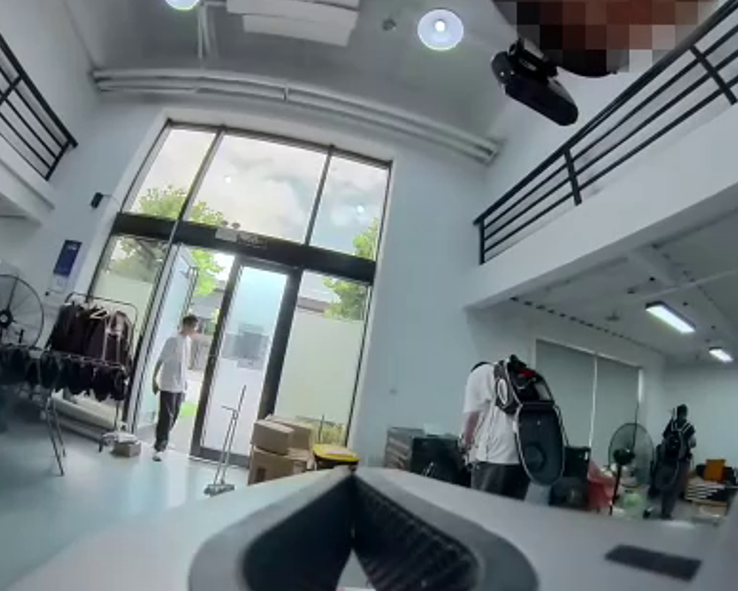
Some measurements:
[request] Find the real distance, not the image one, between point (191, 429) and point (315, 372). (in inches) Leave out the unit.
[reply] 62.7
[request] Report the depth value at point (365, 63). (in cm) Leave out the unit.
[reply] 385.6
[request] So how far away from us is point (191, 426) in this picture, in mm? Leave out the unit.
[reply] 2681
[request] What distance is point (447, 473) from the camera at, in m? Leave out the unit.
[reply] 2.134
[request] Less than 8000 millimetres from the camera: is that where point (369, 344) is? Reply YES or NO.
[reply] YES
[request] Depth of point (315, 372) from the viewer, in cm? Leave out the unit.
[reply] 315.7
